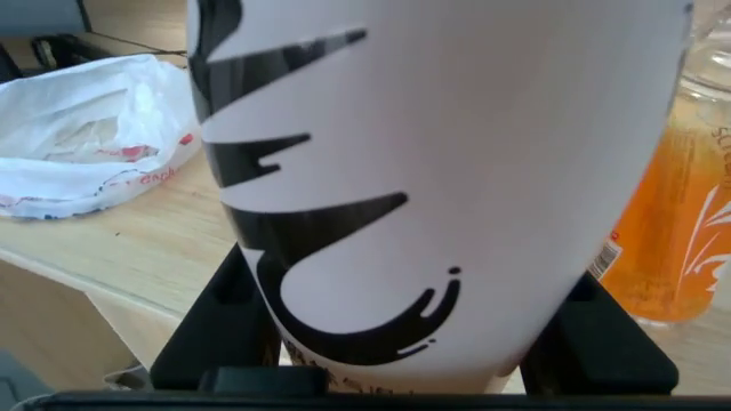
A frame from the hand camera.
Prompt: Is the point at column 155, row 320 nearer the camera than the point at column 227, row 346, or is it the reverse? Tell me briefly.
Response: The point at column 227, row 346 is nearer the lens.

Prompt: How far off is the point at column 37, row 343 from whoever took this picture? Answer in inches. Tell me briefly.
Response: Maybe 40.3 in.

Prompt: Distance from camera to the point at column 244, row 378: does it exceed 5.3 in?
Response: No.

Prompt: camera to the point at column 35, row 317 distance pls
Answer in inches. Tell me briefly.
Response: 39.6 in or so.

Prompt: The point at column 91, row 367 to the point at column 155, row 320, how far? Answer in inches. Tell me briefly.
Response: Best guess: 48.9 in.

